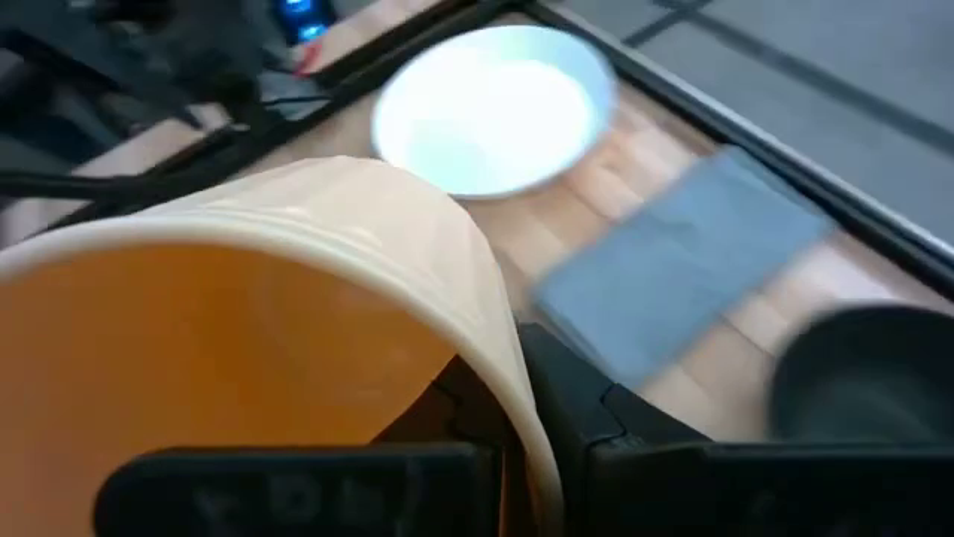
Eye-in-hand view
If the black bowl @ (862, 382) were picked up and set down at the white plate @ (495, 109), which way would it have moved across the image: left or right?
Left
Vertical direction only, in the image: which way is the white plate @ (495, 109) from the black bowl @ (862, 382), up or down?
Up
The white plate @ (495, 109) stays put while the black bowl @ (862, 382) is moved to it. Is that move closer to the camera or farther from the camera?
Farther
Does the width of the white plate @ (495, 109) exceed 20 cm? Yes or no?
Yes
